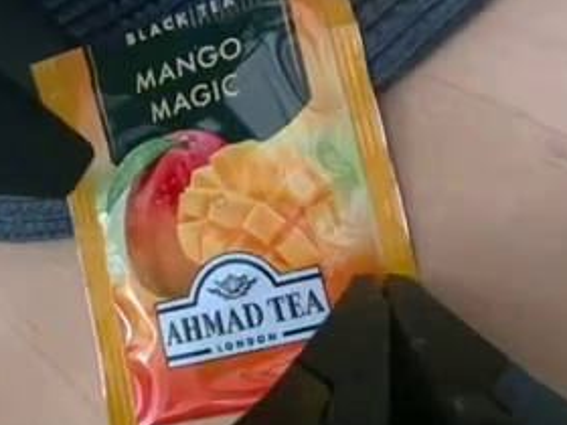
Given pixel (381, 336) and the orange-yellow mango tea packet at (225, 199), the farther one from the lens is the orange-yellow mango tea packet at (225, 199).
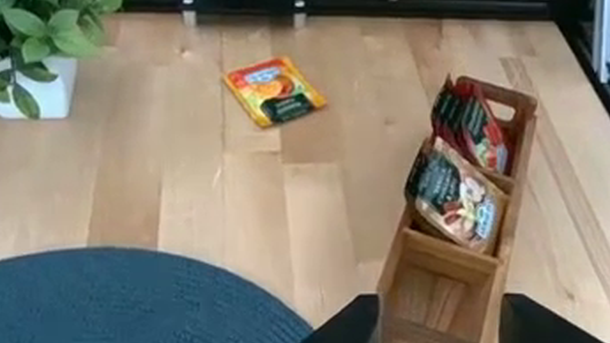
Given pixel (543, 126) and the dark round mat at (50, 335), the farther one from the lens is pixel (543, 126).
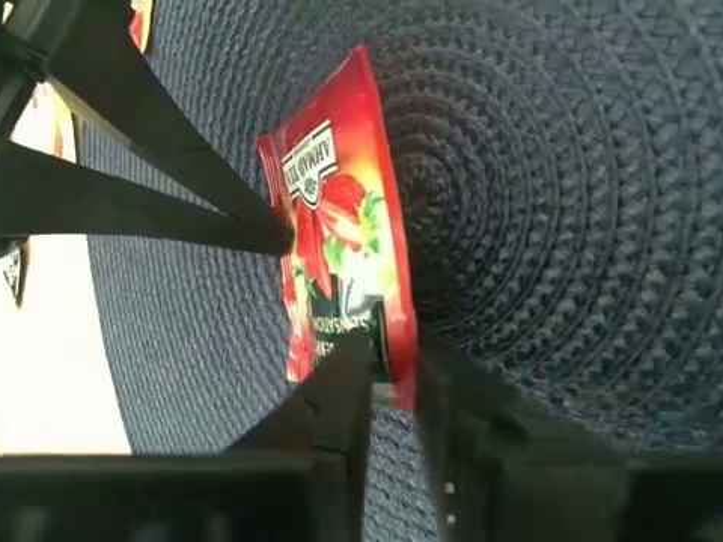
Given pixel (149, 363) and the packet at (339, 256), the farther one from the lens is pixel (149, 363).
